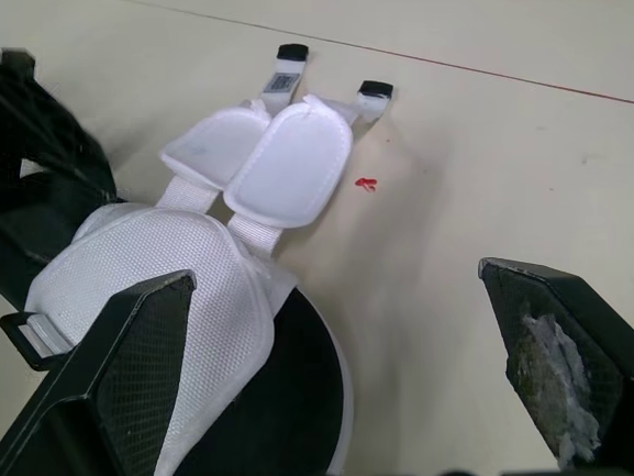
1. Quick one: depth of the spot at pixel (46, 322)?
Depth: 7 in.
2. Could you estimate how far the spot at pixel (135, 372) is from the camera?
Close to 3 in.
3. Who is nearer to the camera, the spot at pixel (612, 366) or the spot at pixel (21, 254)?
The spot at pixel (612, 366) is closer to the camera.
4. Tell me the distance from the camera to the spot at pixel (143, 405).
Roughly 3 in from the viewpoint.
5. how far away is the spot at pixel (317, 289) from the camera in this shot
Maybe 9 in.
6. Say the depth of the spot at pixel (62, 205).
The camera is 8 in from the spot at pixel (62, 205).
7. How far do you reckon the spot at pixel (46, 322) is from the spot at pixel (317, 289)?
I get 5 in.
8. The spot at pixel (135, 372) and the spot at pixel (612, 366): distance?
Just about 3 in.
